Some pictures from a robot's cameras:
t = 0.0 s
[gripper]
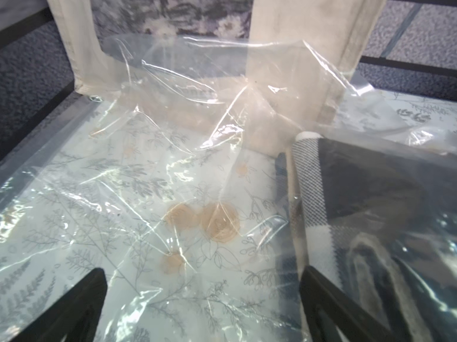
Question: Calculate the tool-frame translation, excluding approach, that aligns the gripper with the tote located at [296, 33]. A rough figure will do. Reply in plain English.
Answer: Needs 3 inches to the right and 4 inches up to point at the tote located at [296, 33].

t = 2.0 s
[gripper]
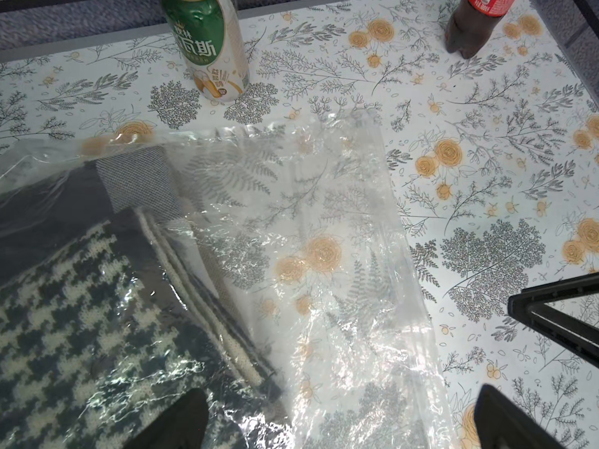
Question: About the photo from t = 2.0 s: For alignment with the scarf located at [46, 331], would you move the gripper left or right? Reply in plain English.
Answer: Left.

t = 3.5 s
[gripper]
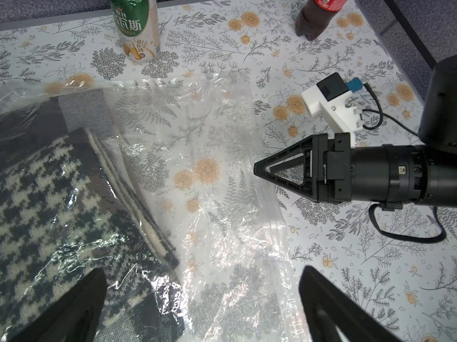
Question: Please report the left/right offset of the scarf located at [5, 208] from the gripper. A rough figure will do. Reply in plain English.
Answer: Something like 7 inches to the left.

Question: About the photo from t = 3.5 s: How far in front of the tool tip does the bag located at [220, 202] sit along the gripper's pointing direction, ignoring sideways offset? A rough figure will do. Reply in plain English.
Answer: Approximately 7 inches.

